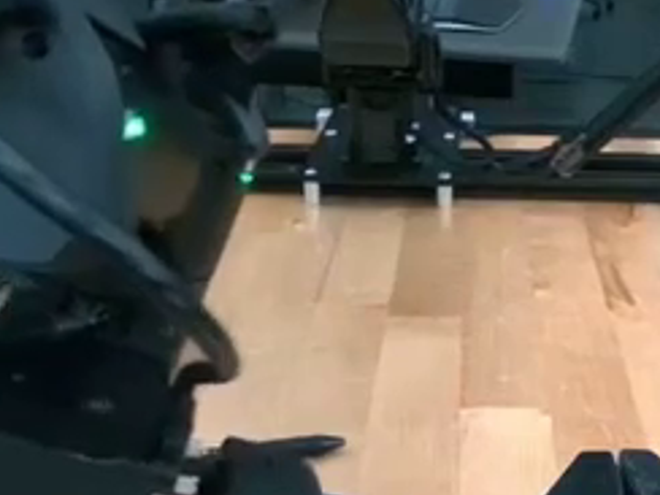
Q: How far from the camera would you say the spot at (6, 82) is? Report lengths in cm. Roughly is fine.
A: Its depth is about 23 cm.
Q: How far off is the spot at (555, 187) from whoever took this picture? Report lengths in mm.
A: Maybe 712 mm.
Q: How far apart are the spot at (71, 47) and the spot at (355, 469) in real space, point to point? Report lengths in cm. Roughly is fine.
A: About 25 cm.
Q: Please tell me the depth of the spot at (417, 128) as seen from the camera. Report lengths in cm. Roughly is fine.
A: It's 76 cm away.
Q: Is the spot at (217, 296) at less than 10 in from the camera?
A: no
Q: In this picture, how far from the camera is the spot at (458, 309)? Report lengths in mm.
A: The spot at (458, 309) sits about 551 mm away.
